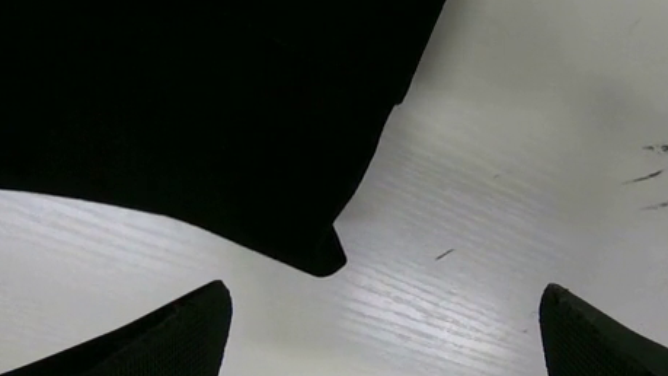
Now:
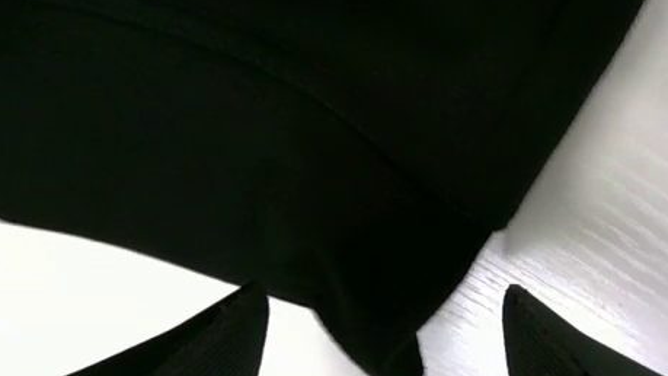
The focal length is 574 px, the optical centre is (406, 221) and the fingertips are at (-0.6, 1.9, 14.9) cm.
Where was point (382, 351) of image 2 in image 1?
[307, 249]
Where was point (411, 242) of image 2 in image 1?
[328, 142]
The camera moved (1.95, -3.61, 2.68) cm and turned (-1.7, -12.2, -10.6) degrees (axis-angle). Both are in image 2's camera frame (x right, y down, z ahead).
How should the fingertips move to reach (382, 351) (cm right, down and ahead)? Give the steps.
In image 1: (307, 249)
Lens distortion: small
Without the rotation = (307, 249) rotated by (1.7, 12.2, 10.6) degrees = (428, 225)
Disparity in y = 225 − 351 = -126 px
Pixels from centre = 225 − 221 = 4 px
Depth = (focal length × move down − pixels from centre × move ahead) ÷ disparity = (574 × (-3.61) − 4 × 2.68) ÷ (-126) = (-2072.14 − 10.72) ÷ (-126) = -2082.86 ÷ (-126) = 16.5 cm
Right of the camera = (x − centre x) × depth ÷ focal length = (382 − 406) × 16.5 ÷ 574 = -0.7 cm
Down from the camera = (y − centre y) × depth ÷ focal length = (351 − 221) × 16.5 ÷ 574 = 3.7 cm
From the fingertips = (right, down, depth) − fingertips = (-0.7, 3.7, 16.5) − (-0.6, 1.9, 14.9) = (-0.1, 1.8, 1.6) cm
Between the fingers? no
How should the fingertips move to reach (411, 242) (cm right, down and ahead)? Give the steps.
In image 1: (328, 142)
Lens distortion: small
Without the rotation = (328, 142) rotated by (1.7, 12.2, 10.6) degrees = (468, 123)
Disparity in y = 123 − 242 = -119 px
Pixels from centre = 123 − 221 = -98 px
Depth = (focal length × move down − pixels from centre × move ahead) ÷ disparity = (574 × (-3.61) − (-98) × 2.68) ÷ (-119) = (-2072.14 − (-262.64)) ÷ (-119) = -1809.5 ÷ (-119) = 15.2 cm
Right of the camera = (x − centre x) × depth ÷ focal length = (411 − 406) × 15.2 ÷ 574 = 0.1 cm
Down from the camera = (y − centre y) × depth ÷ focal length = (242 − 221) × 15.2 ÷ 574 = 0.6 cm
From the fingertips = (right, down, depth) − fingertips = (0.1, 0.6, 15.2) − (-0.6, 1.9, 14.9) = (0.7, -1.3, 0.3) cm
Between the fingers? maybe
